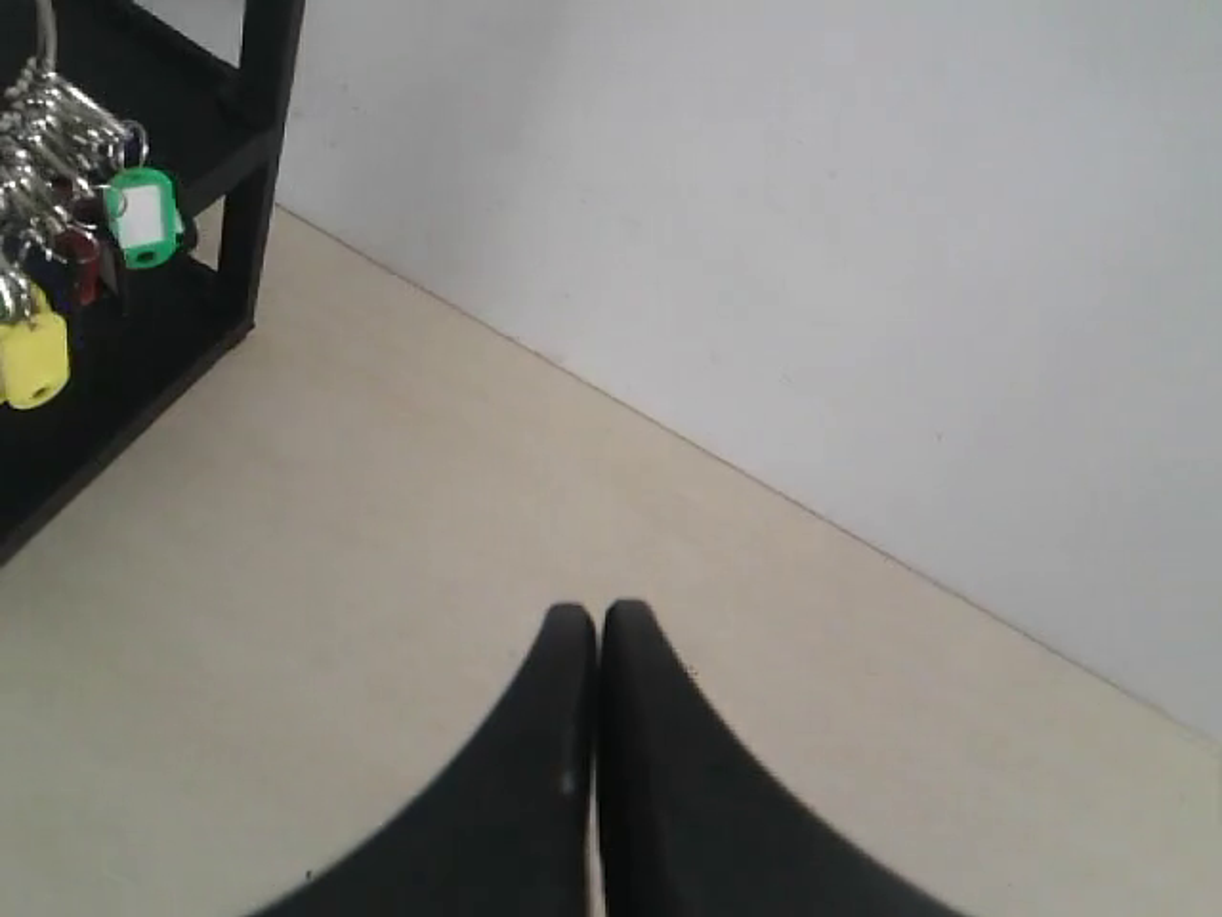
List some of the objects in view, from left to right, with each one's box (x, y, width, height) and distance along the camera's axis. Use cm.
1. black shelf: [0, 0, 304, 565]; 42.7 cm
2. red key tag: [59, 229, 44, 79]; 35.1 cm
3. green key tag: [105, 166, 76, 103]; 35.5 cm

